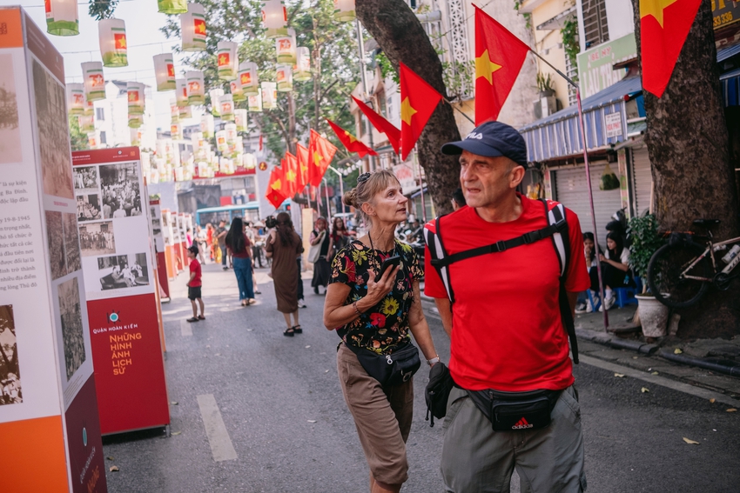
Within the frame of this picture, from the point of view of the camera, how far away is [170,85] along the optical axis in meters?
15.6

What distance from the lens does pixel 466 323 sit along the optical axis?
9.37ft

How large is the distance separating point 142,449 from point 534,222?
183 inches

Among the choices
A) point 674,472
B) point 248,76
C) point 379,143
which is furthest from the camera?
point 379,143

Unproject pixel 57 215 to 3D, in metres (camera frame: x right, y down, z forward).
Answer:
(-1.39, -0.14, 3.37)

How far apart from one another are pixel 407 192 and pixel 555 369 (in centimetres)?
3179

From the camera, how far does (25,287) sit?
3123 mm

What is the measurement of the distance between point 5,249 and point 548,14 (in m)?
17.0

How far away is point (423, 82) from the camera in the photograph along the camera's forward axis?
11.0 metres

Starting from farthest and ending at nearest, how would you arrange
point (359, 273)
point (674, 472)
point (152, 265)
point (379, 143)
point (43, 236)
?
point (379, 143) > point (152, 265) > point (674, 472) > point (359, 273) > point (43, 236)

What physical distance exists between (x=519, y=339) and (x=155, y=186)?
72.4 m

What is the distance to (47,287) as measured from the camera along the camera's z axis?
3.15 metres

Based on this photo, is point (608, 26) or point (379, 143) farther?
point (379, 143)

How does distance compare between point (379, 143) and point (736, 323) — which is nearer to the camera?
point (736, 323)

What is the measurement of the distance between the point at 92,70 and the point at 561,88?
34.8ft

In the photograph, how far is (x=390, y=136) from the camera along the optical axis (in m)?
14.2

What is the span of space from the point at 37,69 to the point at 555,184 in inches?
610

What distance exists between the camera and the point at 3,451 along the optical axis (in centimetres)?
317

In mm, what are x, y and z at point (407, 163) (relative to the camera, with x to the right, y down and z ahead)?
(1715, -3785, 34312)

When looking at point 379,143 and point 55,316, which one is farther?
point 379,143

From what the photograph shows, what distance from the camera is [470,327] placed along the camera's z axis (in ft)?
9.31

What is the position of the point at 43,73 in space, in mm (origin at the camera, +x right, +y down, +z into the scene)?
(-1437, -761, 3330)

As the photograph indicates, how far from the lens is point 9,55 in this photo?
10.1ft
